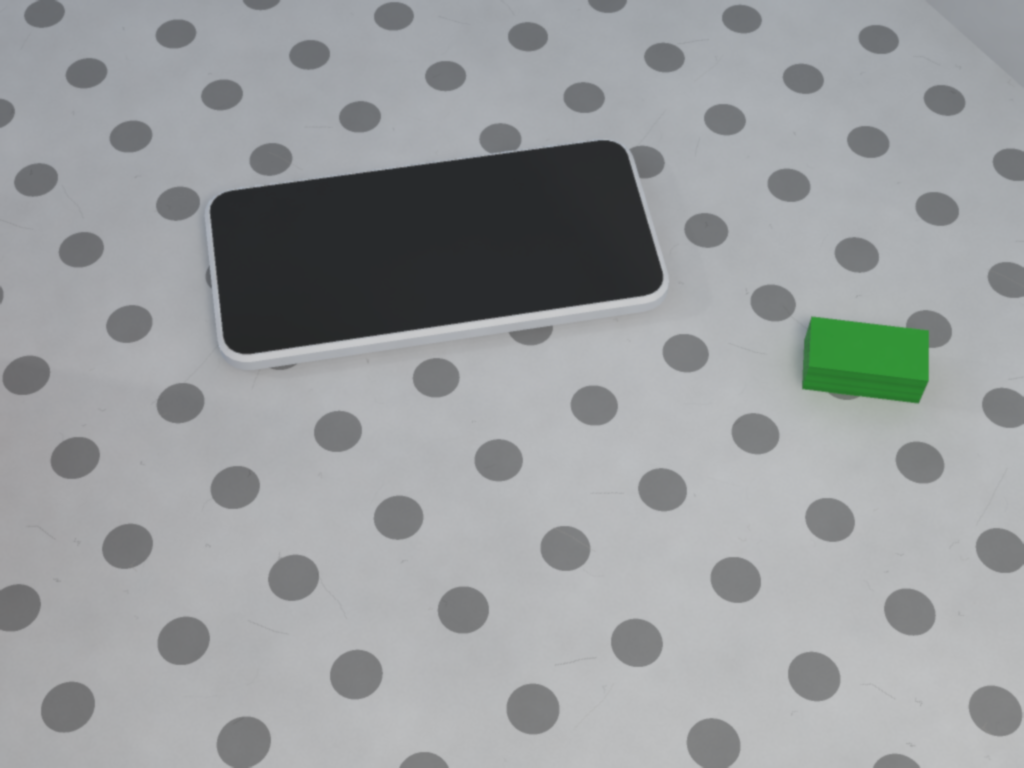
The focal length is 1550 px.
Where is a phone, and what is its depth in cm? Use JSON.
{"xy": [430, 253], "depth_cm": 54.3}
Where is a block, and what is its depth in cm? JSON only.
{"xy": [866, 360], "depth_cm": 51.4}
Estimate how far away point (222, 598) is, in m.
0.481
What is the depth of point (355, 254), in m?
0.543
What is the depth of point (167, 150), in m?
0.578
